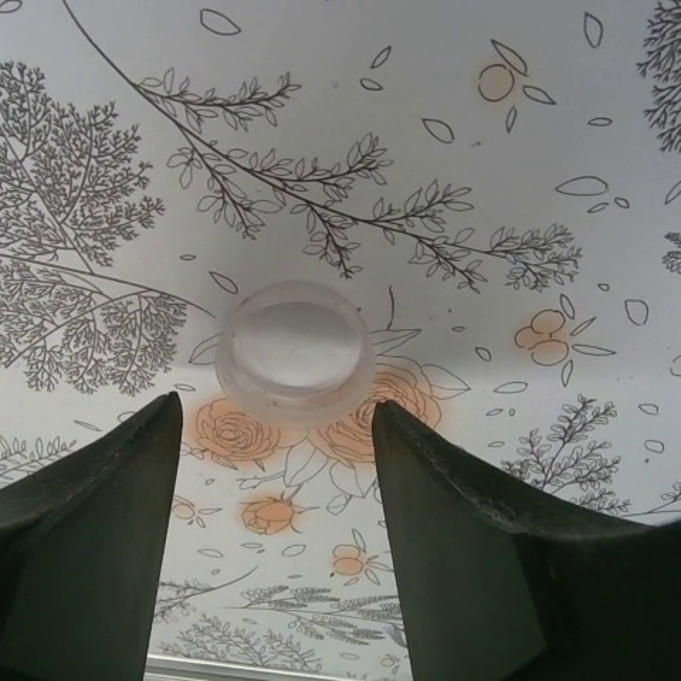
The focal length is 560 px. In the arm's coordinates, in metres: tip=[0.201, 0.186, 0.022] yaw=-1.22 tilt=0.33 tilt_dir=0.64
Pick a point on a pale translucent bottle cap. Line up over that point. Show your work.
Pale translucent bottle cap: at (297, 353)
Going straight down, the gripper lands at: (281, 380)
Gap right in the image ≈ 0.005 m
Gap up in the image ≈ 0.010 m
Image right, in the arm's axes = (cos(yaw), sin(yaw)) = (cos(-1.22), sin(-1.22)) = (0.344, -0.939)
Image up, in the arm's axes = (-sin(yaw), cos(yaw)) = (0.939, 0.344)
Move = gap right × image right + gap up × image up = 0.005 × (0.344, -0.939) + 0.010 × (0.939, 0.344) = (0.011, -0.001) m
Target = tip + move = (0.201, 0.186) + (0.011, -0.001) = (0.212, 0.185) m
Distance to move = √(0.011² + (-0.001)²) = 0.011 m
Lined up already (within 0.02 m)? 0.011 < 0.02, so yes
